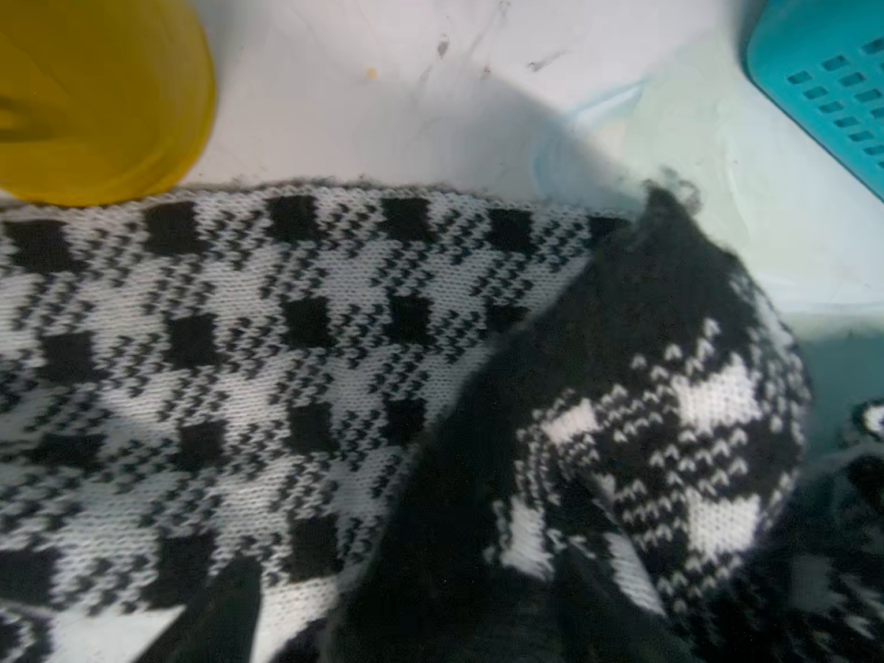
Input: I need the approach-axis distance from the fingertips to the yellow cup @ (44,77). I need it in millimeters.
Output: approx. 33 millimeters
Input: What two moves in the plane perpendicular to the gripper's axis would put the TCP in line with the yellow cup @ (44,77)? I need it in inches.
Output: 3.0 inches left and 3.8 inches up
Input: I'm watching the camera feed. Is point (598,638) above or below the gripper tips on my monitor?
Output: below
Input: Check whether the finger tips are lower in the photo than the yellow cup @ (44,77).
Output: yes
